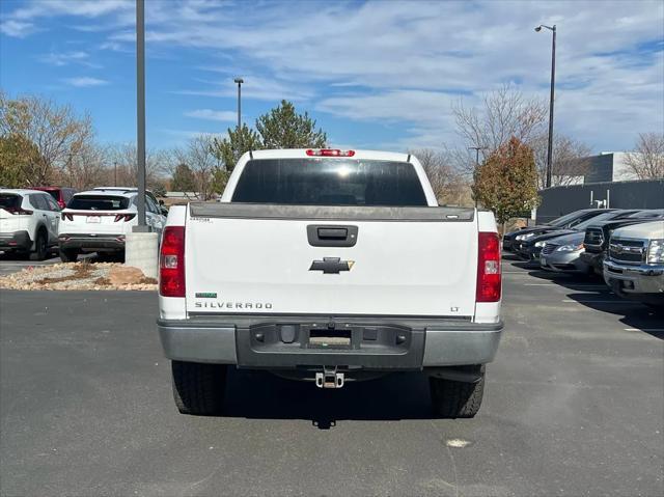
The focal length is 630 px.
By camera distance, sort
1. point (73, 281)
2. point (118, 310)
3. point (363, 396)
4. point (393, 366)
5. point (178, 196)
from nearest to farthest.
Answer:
point (393, 366)
point (363, 396)
point (118, 310)
point (73, 281)
point (178, 196)

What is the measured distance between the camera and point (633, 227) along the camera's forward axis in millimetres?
8867

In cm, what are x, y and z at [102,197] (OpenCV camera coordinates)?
(-498, -110, 1362)

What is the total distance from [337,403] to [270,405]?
54 centimetres

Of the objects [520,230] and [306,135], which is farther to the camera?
[306,135]

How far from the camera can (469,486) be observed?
3645 millimetres

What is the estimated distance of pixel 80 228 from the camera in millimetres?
13312

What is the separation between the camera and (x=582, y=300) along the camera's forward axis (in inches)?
423

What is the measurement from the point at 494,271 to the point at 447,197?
49.7m

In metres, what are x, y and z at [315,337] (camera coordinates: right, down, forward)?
(-0.10, 0.54, 3.81)

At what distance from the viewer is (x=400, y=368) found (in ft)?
12.4

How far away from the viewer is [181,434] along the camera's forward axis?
14.4 ft

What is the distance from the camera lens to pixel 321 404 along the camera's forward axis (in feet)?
16.5

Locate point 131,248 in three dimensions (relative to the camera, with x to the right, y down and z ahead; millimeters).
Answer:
(-3874, 0, 12117)

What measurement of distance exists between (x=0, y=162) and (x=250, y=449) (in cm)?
2844

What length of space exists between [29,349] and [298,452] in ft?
13.0

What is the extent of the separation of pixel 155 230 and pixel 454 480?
39.6 feet

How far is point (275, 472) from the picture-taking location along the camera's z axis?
149 inches

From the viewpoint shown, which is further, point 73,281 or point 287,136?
point 287,136

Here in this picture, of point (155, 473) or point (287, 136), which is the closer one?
point (155, 473)

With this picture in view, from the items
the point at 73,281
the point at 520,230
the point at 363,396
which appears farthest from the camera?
the point at 520,230

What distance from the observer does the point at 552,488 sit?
363 centimetres

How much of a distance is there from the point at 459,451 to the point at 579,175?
47894mm
